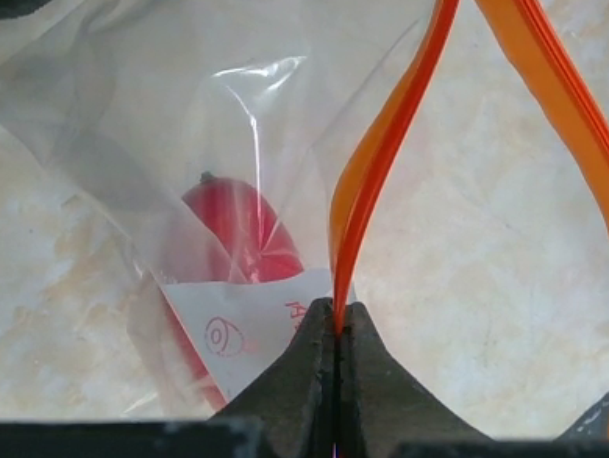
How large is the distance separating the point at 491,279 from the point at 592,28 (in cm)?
19.3

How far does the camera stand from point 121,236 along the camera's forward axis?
0.32 metres

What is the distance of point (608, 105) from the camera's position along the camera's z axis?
1.408 feet

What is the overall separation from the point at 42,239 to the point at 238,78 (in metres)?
0.13

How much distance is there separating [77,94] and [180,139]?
0.06 m

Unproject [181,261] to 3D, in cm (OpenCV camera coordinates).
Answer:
(-6.3, 1.7, 31.8)

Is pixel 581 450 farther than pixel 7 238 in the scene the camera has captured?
No

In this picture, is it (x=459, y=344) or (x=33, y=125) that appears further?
(x=459, y=344)

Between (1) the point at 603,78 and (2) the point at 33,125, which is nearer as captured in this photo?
(2) the point at 33,125

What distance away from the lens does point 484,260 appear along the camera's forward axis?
39.9 cm

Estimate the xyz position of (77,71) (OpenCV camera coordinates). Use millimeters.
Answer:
(-113, -79, 312)

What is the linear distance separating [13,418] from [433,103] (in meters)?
0.29

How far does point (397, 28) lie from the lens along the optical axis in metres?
0.37

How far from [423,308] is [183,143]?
179 mm

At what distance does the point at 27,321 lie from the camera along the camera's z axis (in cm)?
30.9

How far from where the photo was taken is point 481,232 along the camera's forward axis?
1.302 feet

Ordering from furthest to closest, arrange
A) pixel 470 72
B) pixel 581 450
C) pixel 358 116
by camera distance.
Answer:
pixel 470 72
pixel 358 116
pixel 581 450

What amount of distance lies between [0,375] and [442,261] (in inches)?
10.13

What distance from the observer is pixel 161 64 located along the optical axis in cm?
32.5

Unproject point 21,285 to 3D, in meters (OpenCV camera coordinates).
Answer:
(-0.140, 0.028, 0.307)

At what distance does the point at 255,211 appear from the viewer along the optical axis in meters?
0.34

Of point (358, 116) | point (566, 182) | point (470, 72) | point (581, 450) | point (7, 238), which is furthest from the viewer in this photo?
point (566, 182)

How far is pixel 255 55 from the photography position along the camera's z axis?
342mm
